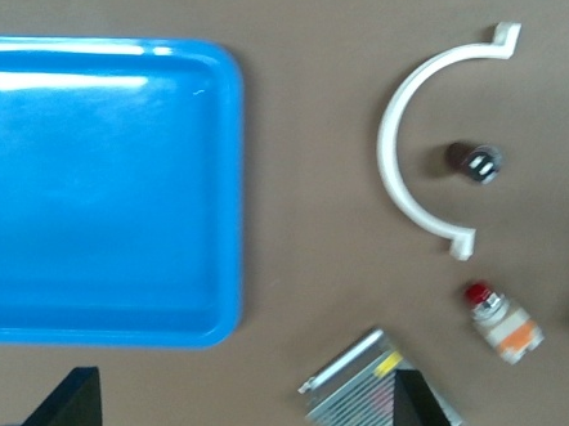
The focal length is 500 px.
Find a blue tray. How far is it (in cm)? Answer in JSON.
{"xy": [52, 179], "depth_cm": 44.1}
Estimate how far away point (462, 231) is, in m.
0.44
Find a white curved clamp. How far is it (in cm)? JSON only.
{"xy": [501, 48], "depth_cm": 39.6}
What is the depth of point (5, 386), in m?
0.49
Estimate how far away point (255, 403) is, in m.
0.50
